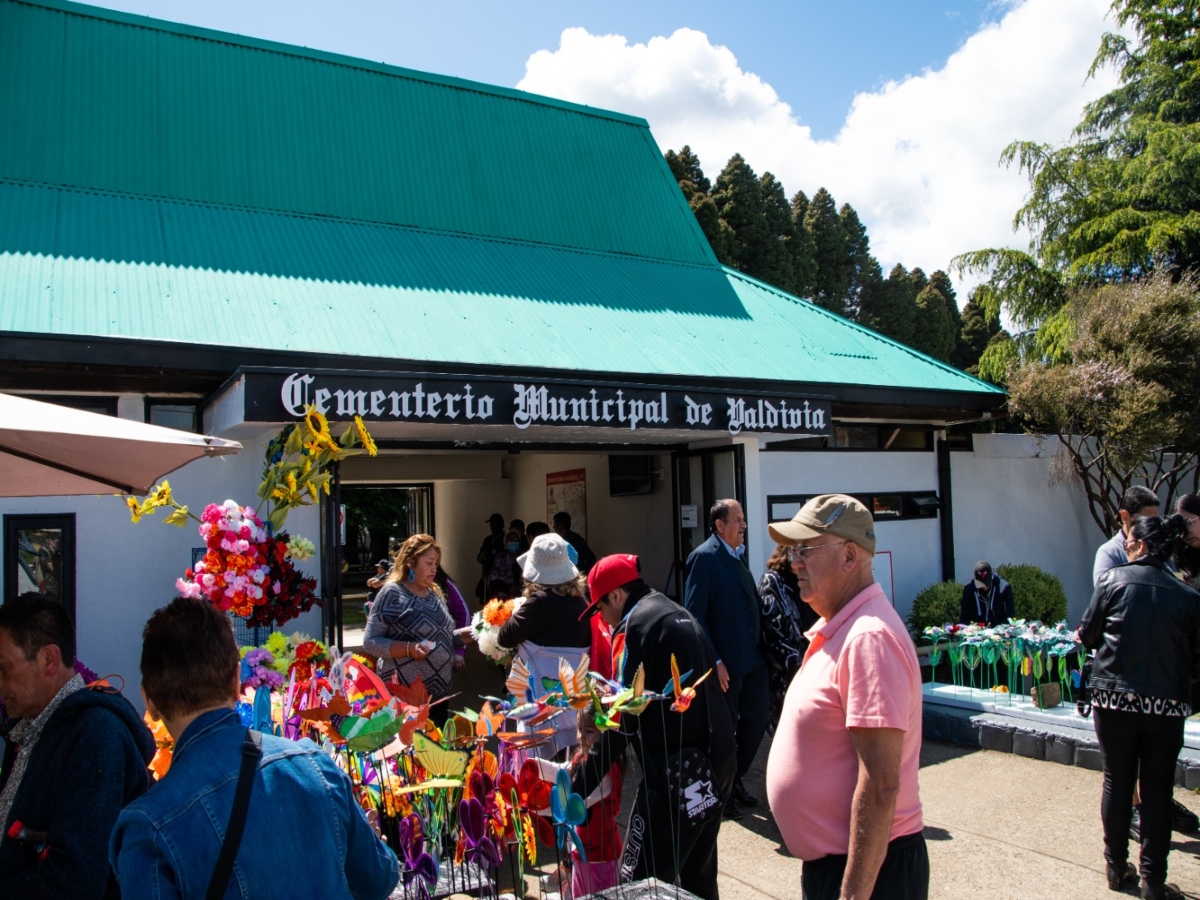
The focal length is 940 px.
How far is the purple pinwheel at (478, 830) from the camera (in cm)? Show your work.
Endpoints: (474, 797), (485, 870)
Physical span ≈ 22.5 cm
Span in the image = √((485 − 474)² + (870 − 797)²) = 74 px
Depth = focal length × physical span ÷ span in the image = 940 × 22.5 ÷ 74 = 285.8 cm
